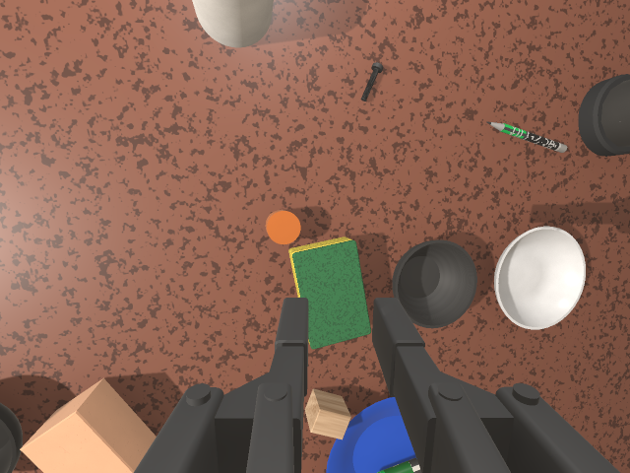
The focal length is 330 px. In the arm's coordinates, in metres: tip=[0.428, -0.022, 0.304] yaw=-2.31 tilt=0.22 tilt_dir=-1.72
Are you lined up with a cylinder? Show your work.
Cylinder: at (283, 227)
Spot straight below the gripper: (281, 241)
Offset right in the picture ≈ -0.001 m
Offset up in the picture ≈ 0.018 m
Picture right, in the arm's axes = (cos(yaw), sin(yaw)) = (cos(-2.31), sin(-2.31)) = (-0.674, -0.739)
Picture up, in the arm's axes = (-sin(yaw), cos(yaw)) = (0.739, -0.674)
Move = offset right × picture right + offset up × picture up = -0.001 × (-0.674, -0.739) + 0.018 × (0.739, -0.674) = (0.014, -0.011) m
New position = tip + move = (0.428, -0.022) + (0.014, -0.011) = (0.442, -0.033) m
Length of the move = √(0.014² + (-0.011)²) = 0.018 m
Lined up (within 0.02 m)? 0.018 < 0.02, so yes
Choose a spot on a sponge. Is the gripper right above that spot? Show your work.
Sponge: at (331, 291)
Spot straight below the gripper: (281, 241)
Offset right in the picture ≈ 0.044 m
Offset up in the picture ≈ -0.044 m
Picture right, in the arm's axes = (cos(yaw), sin(yaw)) = (cos(-2.31), sin(-2.31)) = (-0.674, -0.739)
Picture up, in the arm's axes = (-sin(yaw), cos(yaw)) = (0.739, -0.674)
Move = offset right × picture right + offset up × picture up = 0.044 × (-0.674, -0.739) + (-0.044) × (0.739, -0.674) = (-0.062, -0.003) m
New position = tip + move = (0.428, -0.022) + (-0.062, -0.003) = (0.366, -0.025) m
Length of the move = √((-0.062)² + (-0.003)²) = 0.062 m
Lined up (within 0.02 m)? 0.062 ≥ 0.02, so no
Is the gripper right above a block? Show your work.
Block: at (327, 414)
Spot straight below the gripper: (281, 241)
Offset right in the picture ≈ 0.041 m
Offset up in the picture ≈ -0.168 m
Picture right, in the arm's axes = (cos(yaw), sin(yaw)) = (cos(-2.31), sin(-2.31)) = (-0.674, -0.739)
Picture up, in the arm's axes = (-sin(yaw), cos(yaw)) = (0.739, -0.674)
Move = offset right × picture right + offset up × picture up = 0.041 × (-0.674, -0.739) + (-0.168) × (0.739, -0.674) = (-0.152, 0.083) m
New position = tip + move = (0.428, -0.022) + (-0.152, 0.083) = (0.276, 0.061) m
Length of the move = √((-0.152)² + 0.083²) = 0.173 m
Lined up (within 0.02 m)? 0.173 ≥ 0.02, so no
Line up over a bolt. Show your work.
Bolt: at (372, 79)
Spot straight below the gripper: (281, 241)
Offset right in the picture ≈ 0.091 m
Offset up in the picture ≈ 0.163 m
Picture right, in the arm's axes = (cos(yaw), sin(yaw)) = (cos(-2.31), sin(-2.31)) = (-0.674, -0.739)
Picture up, in the arm's axes = (-sin(yaw), cos(yaw)) = (0.739, -0.674)
Move = offset right × picture right + offset up × picture up = 0.091 × (-0.674, -0.739) + 0.163 × (0.739, -0.674) = (0.059, -0.177) m
New position = tip + move = (0.428, -0.022) + (0.059, -0.177) = (0.487, -0.199) m
Length of the move = √(0.059² + (-0.177)²) = 0.187 m
Lined up already (within 0.02 m)? 0.187 ≥ 0.02, so no
